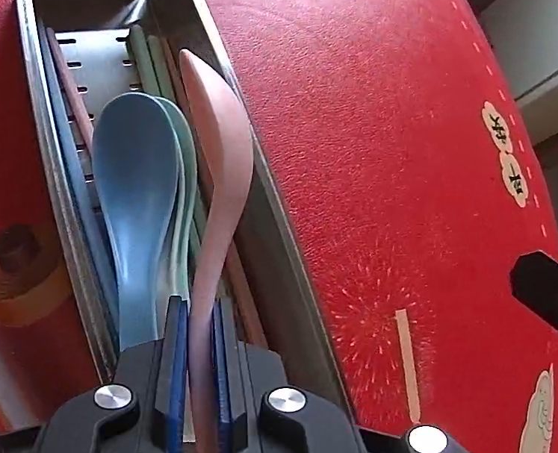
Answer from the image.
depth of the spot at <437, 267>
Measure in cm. 30.7 centimetres.
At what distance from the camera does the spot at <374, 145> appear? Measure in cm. 30.9 centimetres.
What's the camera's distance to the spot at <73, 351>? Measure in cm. 17.0 centimetres.
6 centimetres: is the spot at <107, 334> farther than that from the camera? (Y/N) Y.
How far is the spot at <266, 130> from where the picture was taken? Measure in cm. 26.0 centimetres.
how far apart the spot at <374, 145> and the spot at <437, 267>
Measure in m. 0.094 metres.
